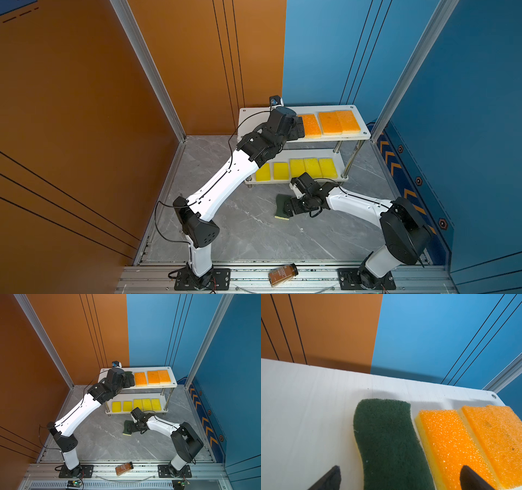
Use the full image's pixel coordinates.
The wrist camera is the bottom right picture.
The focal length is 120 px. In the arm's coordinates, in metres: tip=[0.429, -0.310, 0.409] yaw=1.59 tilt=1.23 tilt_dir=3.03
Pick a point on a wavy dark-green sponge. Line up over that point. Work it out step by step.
Wavy dark-green sponge: at (391, 447)
Spot straight below the gripper: (392, 480)
Error right in the image ≈ -0.003 m
Error up in the image ≈ 0.027 m
Image right, in the arm's axes = (cos(yaw), sin(yaw)) = (cos(1.59), sin(1.59)) = (-0.019, 1.000)
Image up, in the arm's axes = (-sin(yaw), cos(yaw)) = (-1.000, -0.019)
Move = error right * image right + error up * image up = -0.003 * (-0.019, 1.000) + 0.027 * (-1.000, -0.019) = (-0.027, -0.004) m
Target = tip + move = (0.429, -0.310) + (-0.027, -0.004) = (0.402, -0.314) m
Distance to move = sqrt((-0.027)^2 + (-0.004)^2) = 0.027 m
Lined up before the move (within 0.02 m)? 0.027 >= 0.02, so no
